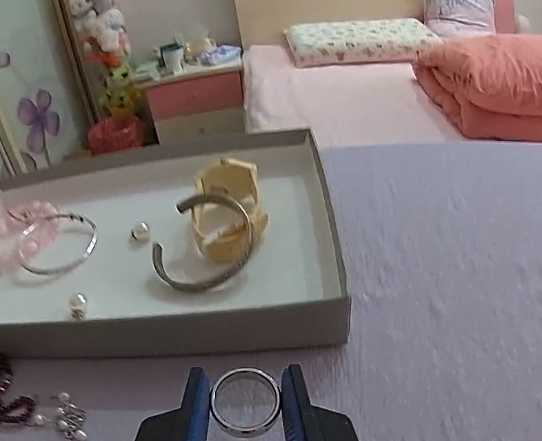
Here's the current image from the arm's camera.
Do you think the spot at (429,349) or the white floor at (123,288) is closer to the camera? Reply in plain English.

For the spot at (429,349) versus the white floor at (123,288), closer to the camera is the spot at (429,349).

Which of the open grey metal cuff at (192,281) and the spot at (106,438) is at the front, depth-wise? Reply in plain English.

Looking at the open grey metal cuff at (192,281) and the spot at (106,438), what sits nearer the lens is the spot at (106,438).

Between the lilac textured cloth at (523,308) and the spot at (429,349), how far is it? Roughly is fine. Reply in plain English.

The distance from the spot at (429,349) to the lilac textured cloth at (523,308) is 3 inches.

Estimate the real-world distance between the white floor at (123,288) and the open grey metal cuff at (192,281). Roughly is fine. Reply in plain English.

Measured in 3D, the distance from the white floor at (123,288) to the open grey metal cuff at (192,281) is 2 inches.

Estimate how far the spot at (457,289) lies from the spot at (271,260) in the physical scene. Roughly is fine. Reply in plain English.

Measured in 3D, the distance from the spot at (271,260) to the spot at (457,289) is 5 inches.

